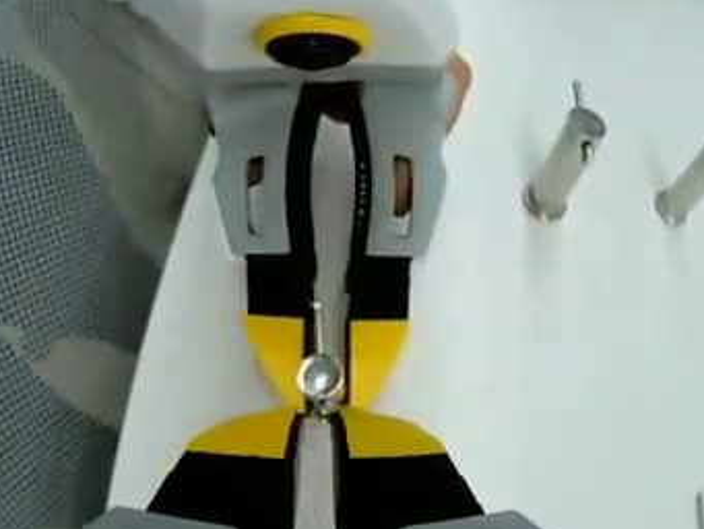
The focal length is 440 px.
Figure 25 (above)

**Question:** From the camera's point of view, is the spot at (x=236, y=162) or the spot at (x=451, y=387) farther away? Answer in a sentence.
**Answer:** The spot at (x=451, y=387) is deeper.

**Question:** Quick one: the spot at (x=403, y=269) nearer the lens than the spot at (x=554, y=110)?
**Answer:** yes

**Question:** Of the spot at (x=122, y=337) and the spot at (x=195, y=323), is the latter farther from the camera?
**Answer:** no

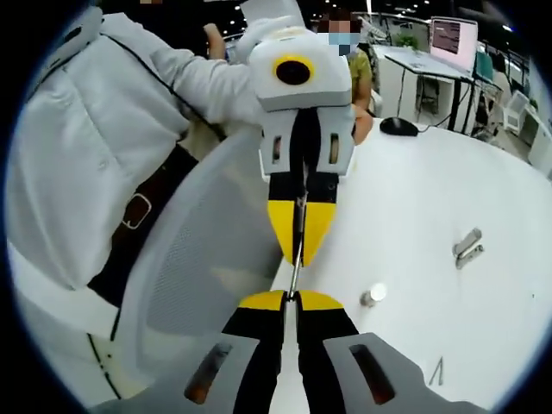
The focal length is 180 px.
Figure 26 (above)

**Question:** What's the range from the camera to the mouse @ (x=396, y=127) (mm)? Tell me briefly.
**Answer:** Close to 365 millimeters.

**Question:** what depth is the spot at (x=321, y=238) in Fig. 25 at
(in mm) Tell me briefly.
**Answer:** About 215 millimeters from the camera.

